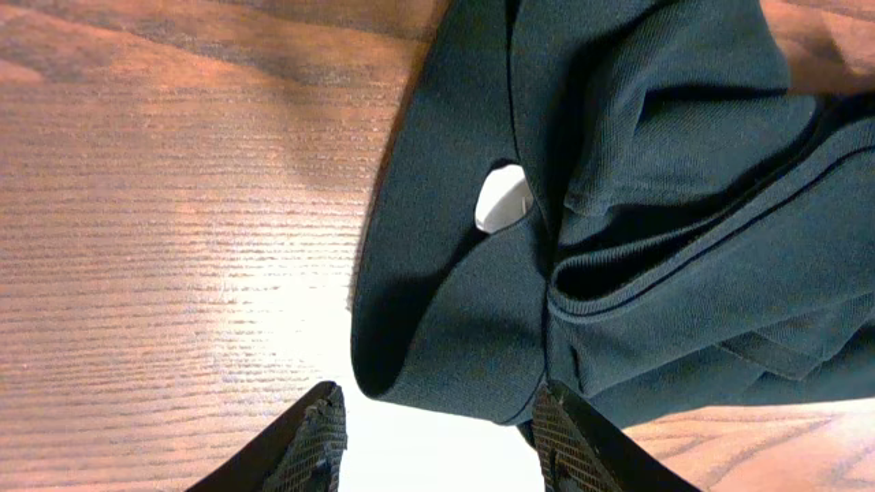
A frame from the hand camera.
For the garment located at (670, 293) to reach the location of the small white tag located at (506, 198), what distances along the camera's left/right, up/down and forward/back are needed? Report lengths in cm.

Left by 6.2 centimetres, up by 3.7 centimetres and forward by 0.5 centimetres

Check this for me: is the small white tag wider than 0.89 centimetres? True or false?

True

